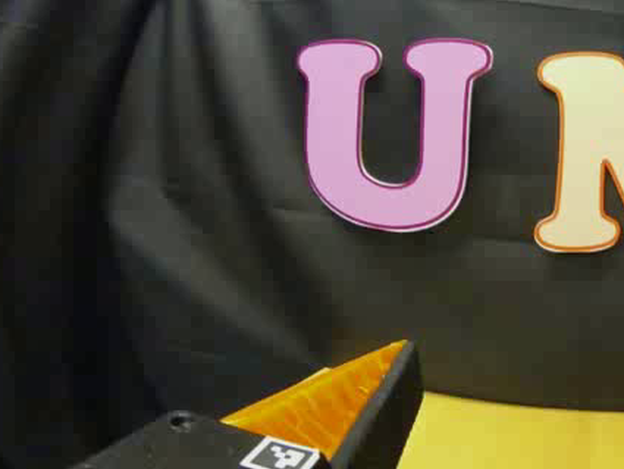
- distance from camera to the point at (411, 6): 22.5 in.
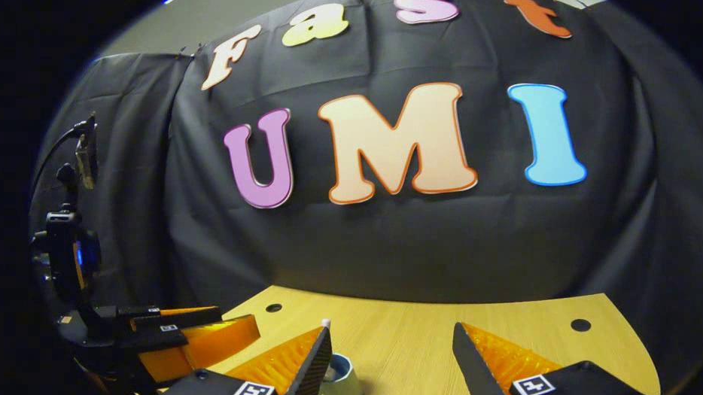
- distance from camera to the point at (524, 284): 18.0 in.
